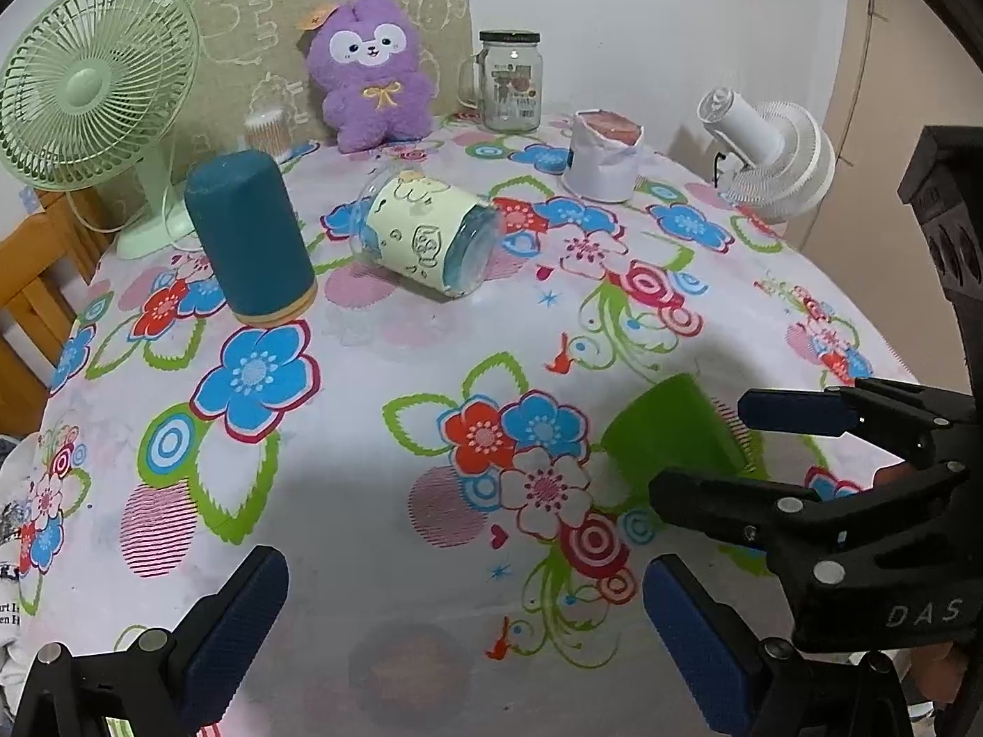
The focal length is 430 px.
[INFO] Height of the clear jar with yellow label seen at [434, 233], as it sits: 6.7 cm.
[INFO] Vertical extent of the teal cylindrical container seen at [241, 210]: 10.5 cm.
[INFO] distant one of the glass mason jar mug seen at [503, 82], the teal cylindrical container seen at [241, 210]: The glass mason jar mug.
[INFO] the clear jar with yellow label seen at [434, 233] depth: 21.2 cm.
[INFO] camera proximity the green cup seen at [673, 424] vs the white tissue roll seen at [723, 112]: The green cup.
